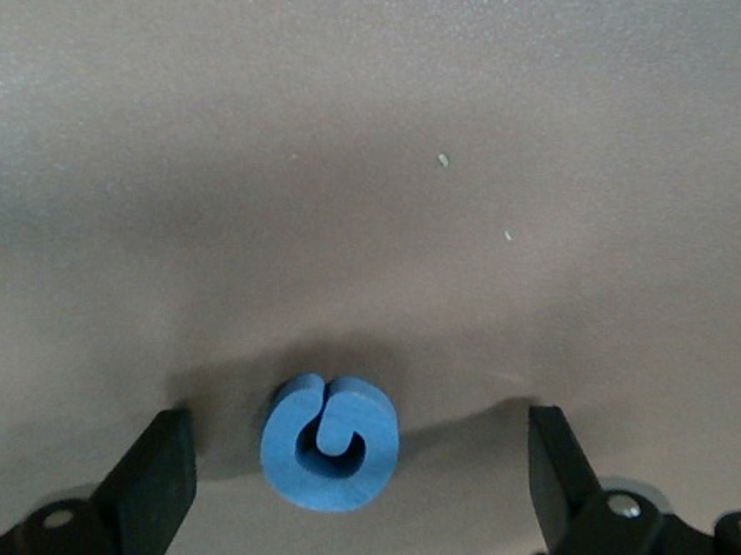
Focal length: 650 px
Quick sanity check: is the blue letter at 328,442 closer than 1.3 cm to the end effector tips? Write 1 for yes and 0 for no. 0
